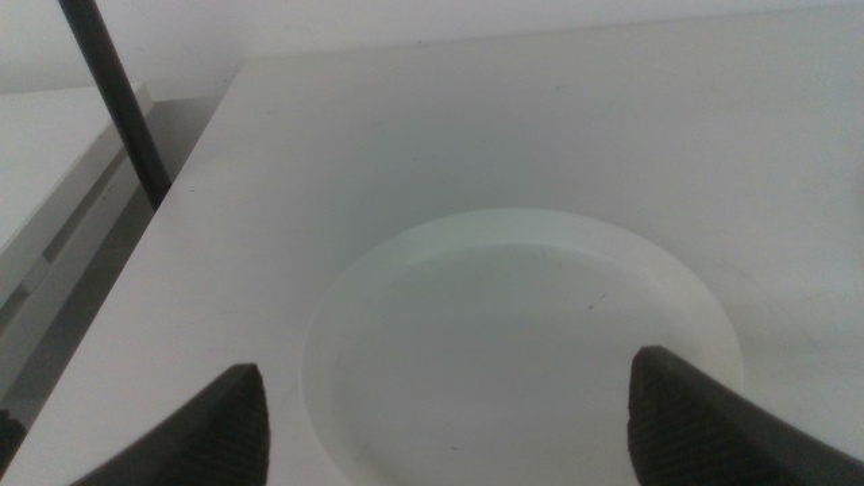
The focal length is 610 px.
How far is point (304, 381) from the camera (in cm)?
26.4
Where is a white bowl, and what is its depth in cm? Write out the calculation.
Pixel: (525, 336)
Opposite edges: (304, 347), (739, 347)
Apparent size = 739 - 304 = 435 px
Physical size ~ 18.7 cm
Depth = focal length * physical size / apparent size = 610 * 18.7 / 435 = 26.2 cm
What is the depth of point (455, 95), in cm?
51.5
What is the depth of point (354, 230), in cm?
37.6
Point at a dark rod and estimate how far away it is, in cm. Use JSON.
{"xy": [116, 100], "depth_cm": 39.0}
